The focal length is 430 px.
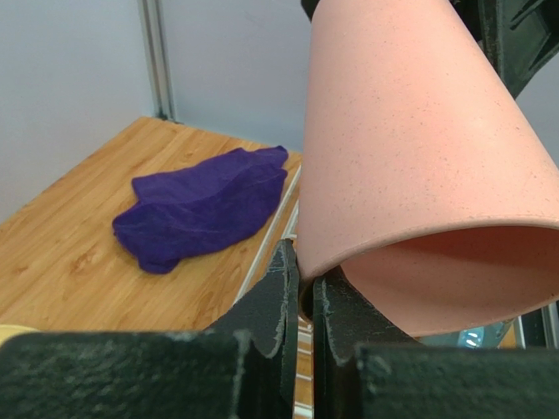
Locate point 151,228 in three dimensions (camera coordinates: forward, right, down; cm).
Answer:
(58.8, -16.9, 2.5)

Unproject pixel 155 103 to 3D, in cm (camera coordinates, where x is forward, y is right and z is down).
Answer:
(89.8, -25.2, -21.7)

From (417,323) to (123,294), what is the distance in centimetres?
45.8

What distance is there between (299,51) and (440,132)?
689 mm

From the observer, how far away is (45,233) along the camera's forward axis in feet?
2.02

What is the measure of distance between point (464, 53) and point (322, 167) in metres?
0.06

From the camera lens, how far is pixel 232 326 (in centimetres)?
7.9

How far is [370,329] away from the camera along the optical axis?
77 mm

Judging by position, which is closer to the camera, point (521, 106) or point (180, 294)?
point (180, 294)

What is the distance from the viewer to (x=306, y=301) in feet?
0.31

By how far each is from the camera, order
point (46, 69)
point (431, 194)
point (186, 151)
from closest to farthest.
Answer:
point (431, 194), point (46, 69), point (186, 151)

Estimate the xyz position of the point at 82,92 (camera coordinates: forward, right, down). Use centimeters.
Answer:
(70.6, -31.3, -18.7)

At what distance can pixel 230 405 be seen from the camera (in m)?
0.03

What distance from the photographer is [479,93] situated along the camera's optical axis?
12.0 cm

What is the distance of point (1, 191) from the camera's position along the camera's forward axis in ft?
2.02

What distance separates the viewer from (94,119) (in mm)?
748

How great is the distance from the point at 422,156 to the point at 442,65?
0.04 metres

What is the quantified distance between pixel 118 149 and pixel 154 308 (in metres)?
0.36

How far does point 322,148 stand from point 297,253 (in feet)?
0.11

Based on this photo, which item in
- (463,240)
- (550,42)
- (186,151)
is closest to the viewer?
(463,240)

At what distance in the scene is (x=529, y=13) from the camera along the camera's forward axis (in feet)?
0.62

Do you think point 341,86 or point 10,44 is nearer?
point 341,86

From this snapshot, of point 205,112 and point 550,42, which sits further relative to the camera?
point 205,112
